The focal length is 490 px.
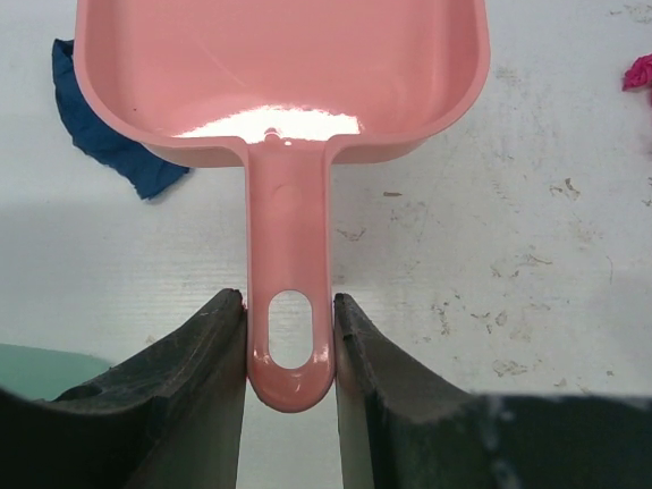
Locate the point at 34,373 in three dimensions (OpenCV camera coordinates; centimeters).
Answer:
(-19.1, 8.5, 31.1)

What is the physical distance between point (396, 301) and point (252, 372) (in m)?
0.21

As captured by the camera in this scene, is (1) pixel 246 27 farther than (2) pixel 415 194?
No

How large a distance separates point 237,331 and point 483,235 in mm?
266

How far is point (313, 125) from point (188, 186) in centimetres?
20.5

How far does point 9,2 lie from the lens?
38.7 cm

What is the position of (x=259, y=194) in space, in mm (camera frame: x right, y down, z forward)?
(-21, -15, 149)

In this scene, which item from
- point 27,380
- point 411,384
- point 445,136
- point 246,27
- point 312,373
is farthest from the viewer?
point 445,136

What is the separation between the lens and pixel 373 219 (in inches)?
13.70

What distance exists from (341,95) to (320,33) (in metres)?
0.02

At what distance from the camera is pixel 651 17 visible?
386mm

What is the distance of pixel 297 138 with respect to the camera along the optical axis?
0.17 m

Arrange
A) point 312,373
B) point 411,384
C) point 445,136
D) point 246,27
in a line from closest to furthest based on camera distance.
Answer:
point 411,384
point 312,373
point 246,27
point 445,136

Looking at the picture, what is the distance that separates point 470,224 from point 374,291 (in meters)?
0.08

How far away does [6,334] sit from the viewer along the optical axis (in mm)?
327

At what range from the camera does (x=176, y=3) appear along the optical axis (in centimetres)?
16.4

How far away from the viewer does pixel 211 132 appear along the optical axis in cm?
16.8

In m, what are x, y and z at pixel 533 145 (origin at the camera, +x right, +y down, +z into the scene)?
(0.150, -0.072, 0.362)

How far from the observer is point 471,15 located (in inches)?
6.49

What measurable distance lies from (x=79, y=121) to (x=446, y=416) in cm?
38.0

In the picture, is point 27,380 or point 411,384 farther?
point 27,380

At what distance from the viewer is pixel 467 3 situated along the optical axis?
0.17 meters
